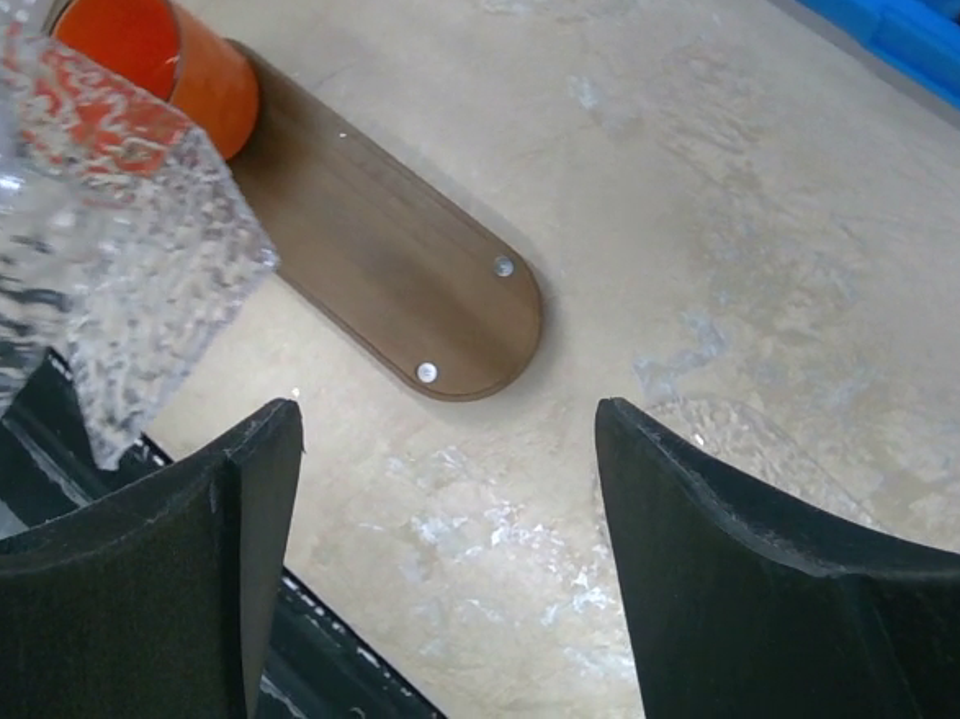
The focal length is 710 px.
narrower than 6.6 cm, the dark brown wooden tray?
No.
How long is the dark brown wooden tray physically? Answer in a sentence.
It's about 22.2 cm long.
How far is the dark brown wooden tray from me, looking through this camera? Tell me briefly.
Roughly 42.2 cm.
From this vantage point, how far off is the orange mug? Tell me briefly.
About 40.1 cm.
